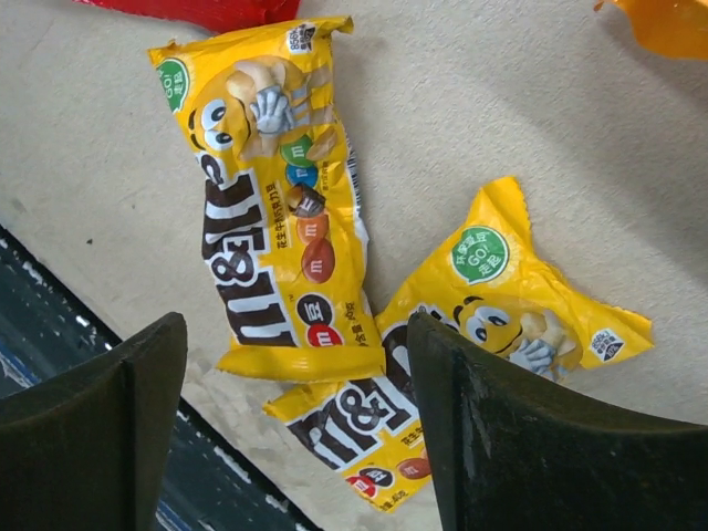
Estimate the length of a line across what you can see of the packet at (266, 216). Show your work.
True span ~ 11.1 cm
Endpoints: (249, 29), (282, 378)
Span in pixels = sqrt((282 - 249)**2 + (378 - 29)**2) = 351 px
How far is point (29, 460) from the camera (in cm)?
6.3
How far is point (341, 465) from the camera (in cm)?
18.0
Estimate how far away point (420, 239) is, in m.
0.16
